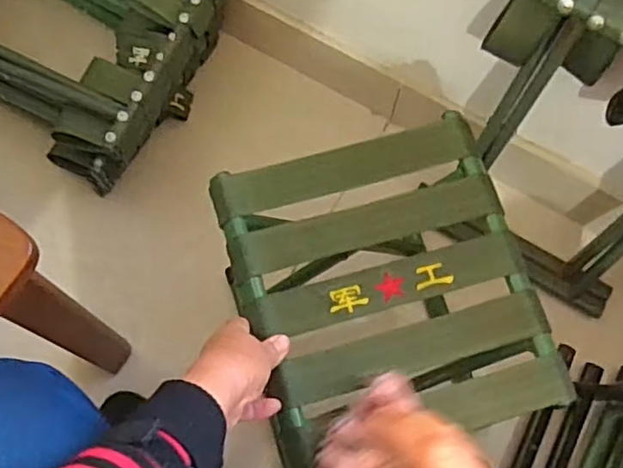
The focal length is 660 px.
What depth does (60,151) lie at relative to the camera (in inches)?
35.20

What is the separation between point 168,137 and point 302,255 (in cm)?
46.1

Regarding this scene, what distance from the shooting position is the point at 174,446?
1.284ft

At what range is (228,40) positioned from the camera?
103.9 centimetres

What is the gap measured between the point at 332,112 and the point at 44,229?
1.510 feet

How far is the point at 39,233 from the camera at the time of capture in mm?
902

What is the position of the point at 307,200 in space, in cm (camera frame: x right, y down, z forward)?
(-0.5, -2.9, 64.6)

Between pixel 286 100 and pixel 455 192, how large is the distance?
1.536 ft

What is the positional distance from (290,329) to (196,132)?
50.6 cm

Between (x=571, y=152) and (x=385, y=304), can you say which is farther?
(x=571, y=152)

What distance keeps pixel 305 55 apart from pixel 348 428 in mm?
667

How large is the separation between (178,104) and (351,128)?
0.857 feet

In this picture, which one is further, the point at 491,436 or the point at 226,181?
the point at 491,436

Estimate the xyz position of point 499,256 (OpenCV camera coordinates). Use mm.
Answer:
(175, 25, 623)

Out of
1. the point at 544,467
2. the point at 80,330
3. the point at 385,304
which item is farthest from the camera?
the point at 544,467

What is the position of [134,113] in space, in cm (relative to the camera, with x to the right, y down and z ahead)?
(-21.7, -14.2, 81.3)

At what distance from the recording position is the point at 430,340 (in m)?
0.580

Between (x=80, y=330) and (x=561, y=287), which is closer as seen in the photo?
(x=80, y=330)

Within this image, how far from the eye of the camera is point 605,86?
728 mm

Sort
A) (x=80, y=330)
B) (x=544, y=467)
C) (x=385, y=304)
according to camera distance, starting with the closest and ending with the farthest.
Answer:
(x=385, y=304) < (x=80, y=330) < (x=544, y=467)

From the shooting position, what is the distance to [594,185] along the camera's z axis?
0.875 m

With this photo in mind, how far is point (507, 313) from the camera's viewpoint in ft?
1.962

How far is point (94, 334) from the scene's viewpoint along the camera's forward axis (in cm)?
71.9
